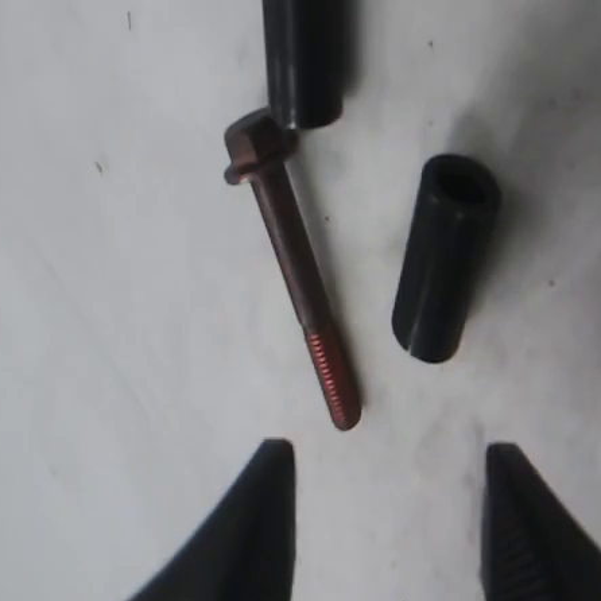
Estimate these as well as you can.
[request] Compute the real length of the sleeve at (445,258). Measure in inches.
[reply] 1.7 inches
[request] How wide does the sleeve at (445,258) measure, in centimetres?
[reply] 1.4 centimetres
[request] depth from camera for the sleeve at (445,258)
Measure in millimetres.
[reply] 123 millimetres
